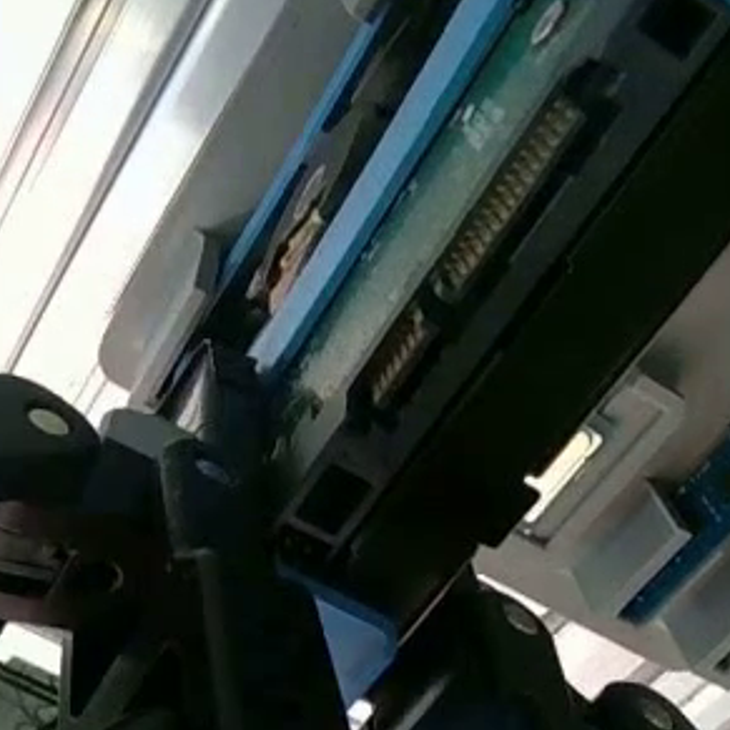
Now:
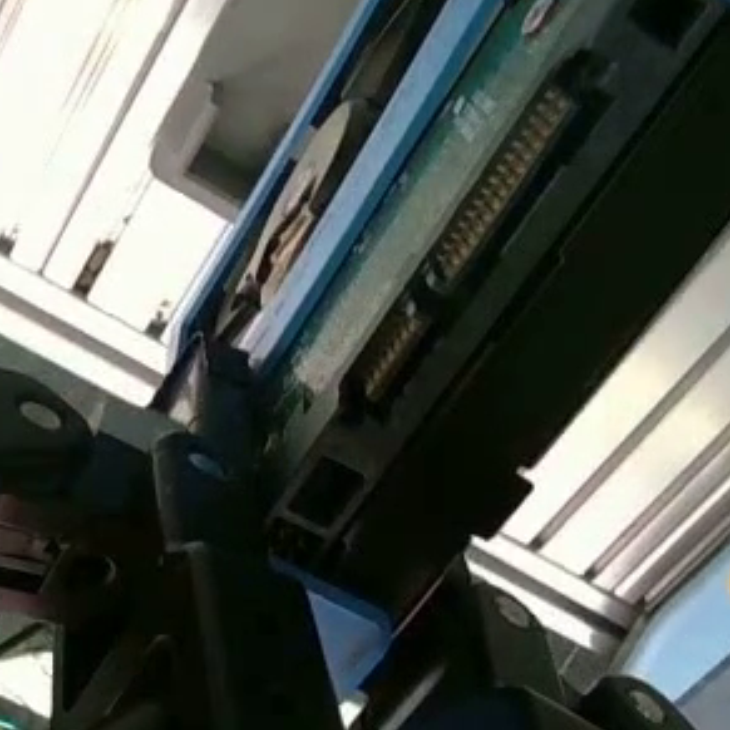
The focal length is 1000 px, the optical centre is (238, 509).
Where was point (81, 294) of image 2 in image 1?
hidden
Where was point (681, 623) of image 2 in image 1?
out of view
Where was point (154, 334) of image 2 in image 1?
hidden
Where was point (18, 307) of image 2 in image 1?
out of view
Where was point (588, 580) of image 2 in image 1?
out of view
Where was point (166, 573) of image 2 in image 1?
on the gripper
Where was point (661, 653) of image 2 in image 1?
out of view
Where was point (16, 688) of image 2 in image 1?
out of view
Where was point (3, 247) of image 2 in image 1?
out of view
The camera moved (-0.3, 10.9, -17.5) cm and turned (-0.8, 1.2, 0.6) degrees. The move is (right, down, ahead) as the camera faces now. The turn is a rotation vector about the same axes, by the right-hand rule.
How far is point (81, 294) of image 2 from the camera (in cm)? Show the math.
Match in image 1: hidden, so can't triangulate
Estimated depth ~ 47.9 cm
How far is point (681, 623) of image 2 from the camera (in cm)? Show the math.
Match in image 1: out of view, so can't triangulate
Estimated depth ~ 53.6 cm
